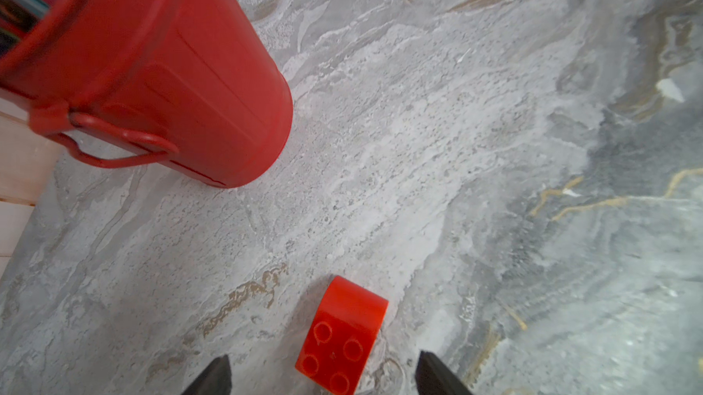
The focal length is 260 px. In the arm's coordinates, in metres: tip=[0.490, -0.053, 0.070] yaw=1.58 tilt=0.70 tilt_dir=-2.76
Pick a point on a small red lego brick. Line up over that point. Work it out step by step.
Small red lego brick: pixel (341, 338)
Where the gripper would land: (344, 340)
Offset right in the picture ≈ -0.002 m
Offset up in the picture ≈ 0.000 m
Picture right, in the arm's axes = (cos(yaw), sin(yaw)) = (cos(1.58), sin(1.58)) = (-0.009, 1.000)
Picture up, in the arm's axes = (-sin(yaw), cos(yaw)) = (-1.000, -0.009)
Move = offset right · picture right + offset up · picture up = -0.002 · (-0.009, 1.000) + 0.000 · (-1.000, -0.009) = (0.000, -0.002) m
Target = tip + move = (0.490, -0.053) + (0.000, -0.002) = (0.490, -0.055) m
Distance to move = √(0.000² + (-0.002)²) = 0.002 m
Already lined up (within 0.02 m)? 0.002 < 0.02, so yes
